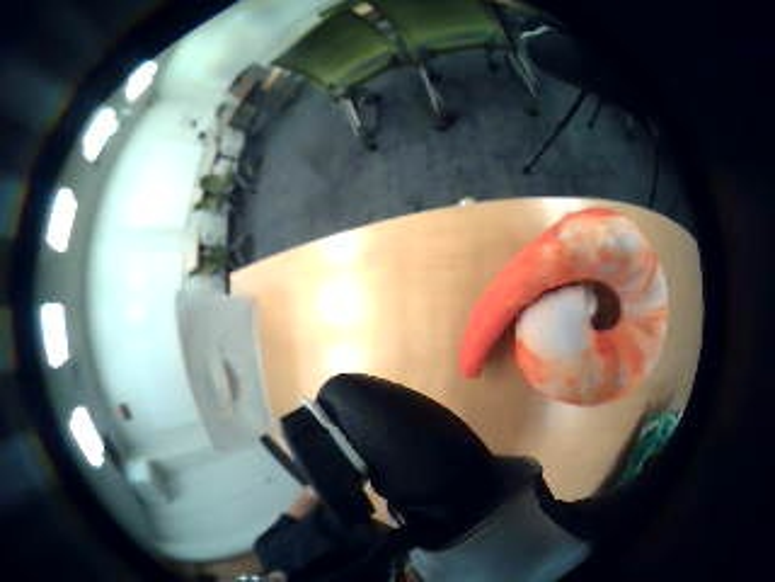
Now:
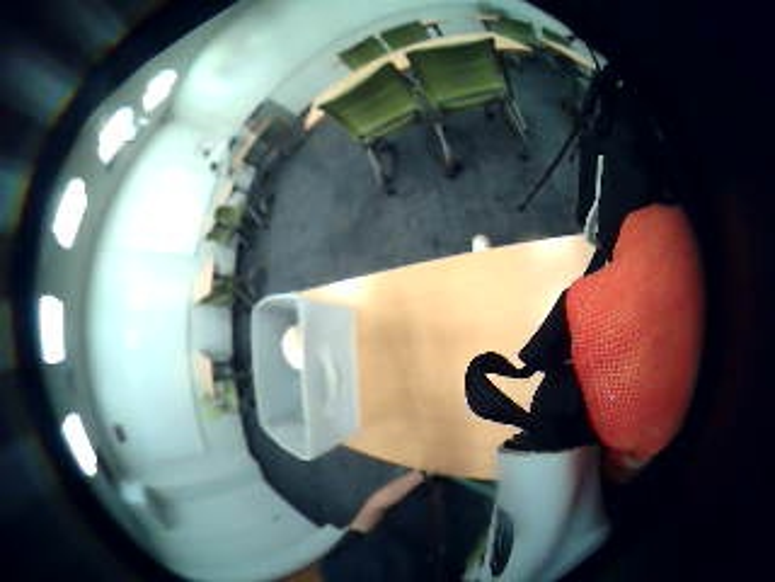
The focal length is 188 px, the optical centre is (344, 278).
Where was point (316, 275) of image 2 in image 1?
[295, 242]
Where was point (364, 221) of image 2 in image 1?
[343, 183]
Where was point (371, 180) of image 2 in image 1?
[351, 135]
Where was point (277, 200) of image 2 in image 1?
[264, 163]
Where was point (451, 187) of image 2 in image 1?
[441, 142]
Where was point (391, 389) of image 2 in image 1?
[287, 400]
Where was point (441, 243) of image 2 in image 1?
[425, 202]
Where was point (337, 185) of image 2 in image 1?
[319, 143]
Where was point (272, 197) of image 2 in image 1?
[259, 160]
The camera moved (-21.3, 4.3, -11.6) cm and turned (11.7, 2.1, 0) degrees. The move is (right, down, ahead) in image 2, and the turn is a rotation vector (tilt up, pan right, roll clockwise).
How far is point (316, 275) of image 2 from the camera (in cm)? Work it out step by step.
In image 1: (295, 242)
Lens distortion: small
With the camera's turn undone = (295, 242) rotated by (-11.7, -2.1, 0) degrees = (288, 281)
Parallax in x = 288 - 316 = -28 px
Pixels from centre = 288 - 344 = -56 px
Depth = (focal length * move right - pixels from centre * move ahead) / parallax = (188 * (-21.3) - (-56) * (-11.6)) / (-28) = (-4004.4 - 649.6) / (-28) = -4654 / (-28) = 166.2 cm
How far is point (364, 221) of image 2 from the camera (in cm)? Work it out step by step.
In image 1: (343, 183)
Lens distortion: too large to triangulate
Depth: about 146.3 cm
